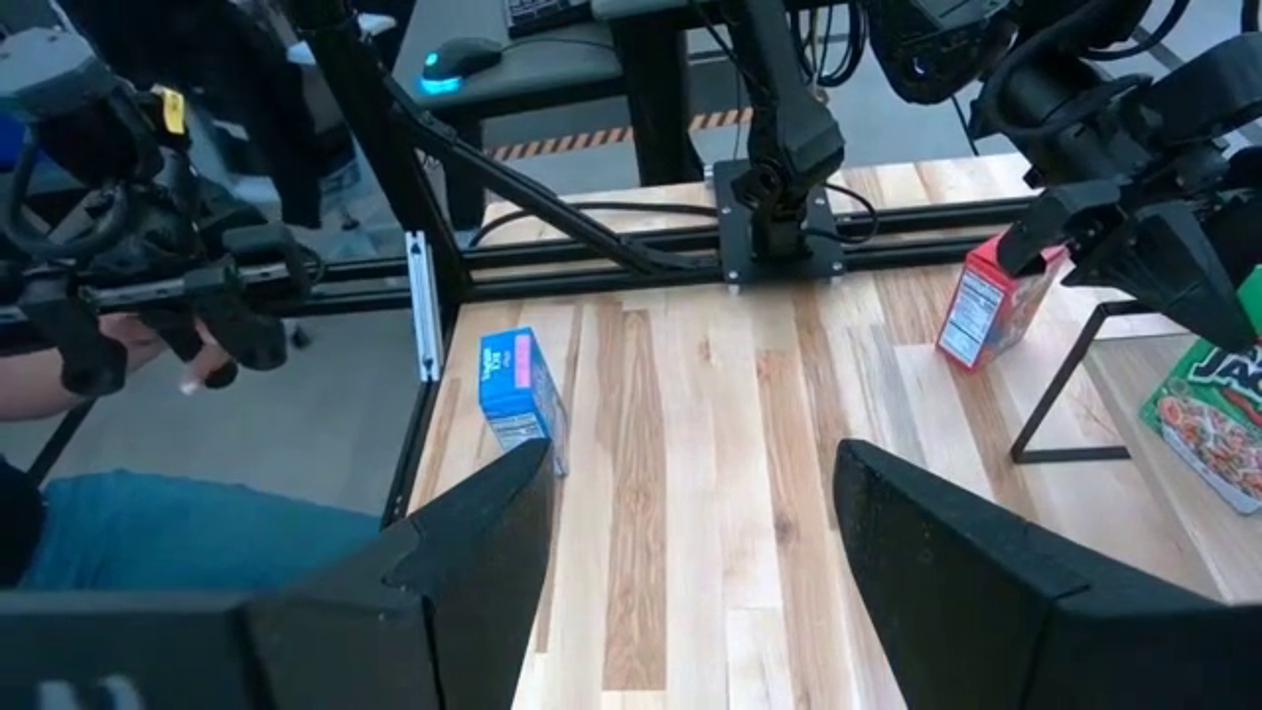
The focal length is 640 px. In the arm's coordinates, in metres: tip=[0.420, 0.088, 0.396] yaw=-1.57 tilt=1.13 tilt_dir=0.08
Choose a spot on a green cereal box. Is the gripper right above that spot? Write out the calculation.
Green cereal box: at (1203, 411)
Going straight down, the gripper lands: below the picture
Offset right in the picture ≈ 0.260 m
Offset up in the picture ≈ 0.154 m
Picture right, in the arm's axes = (cos(yaw), sin(yaw)) = (cos(-1.57), sin(-1.57)) = (0.001, -1.000)
Picture up, in the arm's axes = (-sin(yaw), cos(yaw)) = (1.000, 0.001)
Move = offset right × picture right + offset up × picture up = 0.260 × (0.001, -1.000) + 0.154 × (1.000, 0.001) = (0.154, -0.260) m
New position = tip + move = (0.420, 0.088) + (0.154, -0.260) = (0.574, -0.172) m
Distance to move = √(0.154² + (-0.260)²) = 0.302 m
Lined up (within 0.02 m)? 0.302 ≥ 0.02, so no
